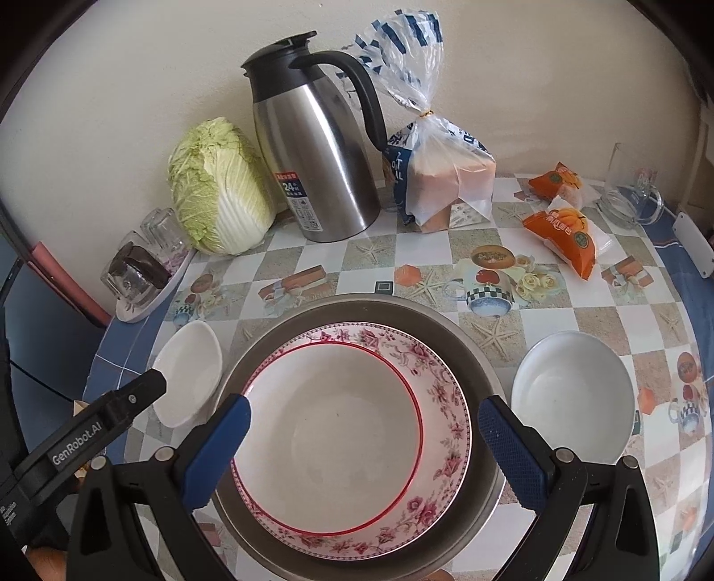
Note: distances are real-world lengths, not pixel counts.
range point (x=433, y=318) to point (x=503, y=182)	31.4 centimeters
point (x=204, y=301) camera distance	37.4 centimeters
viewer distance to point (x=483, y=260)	29.0 centimeters
